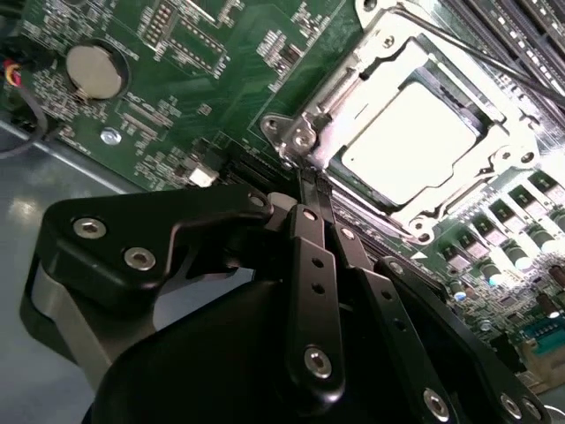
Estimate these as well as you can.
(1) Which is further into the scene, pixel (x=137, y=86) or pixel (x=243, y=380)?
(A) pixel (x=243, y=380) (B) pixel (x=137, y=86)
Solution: (B) pixel (x=137, y=86)
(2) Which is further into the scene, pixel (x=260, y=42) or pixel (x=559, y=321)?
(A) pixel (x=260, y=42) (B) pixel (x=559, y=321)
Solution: (B) pixel (x=559, y=321)
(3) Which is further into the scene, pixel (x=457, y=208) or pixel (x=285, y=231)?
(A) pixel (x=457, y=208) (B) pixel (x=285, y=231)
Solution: (A) pixel (x=457, y=208)
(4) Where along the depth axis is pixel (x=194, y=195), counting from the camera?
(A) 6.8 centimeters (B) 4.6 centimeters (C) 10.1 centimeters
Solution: (C) 10.1 centimeters
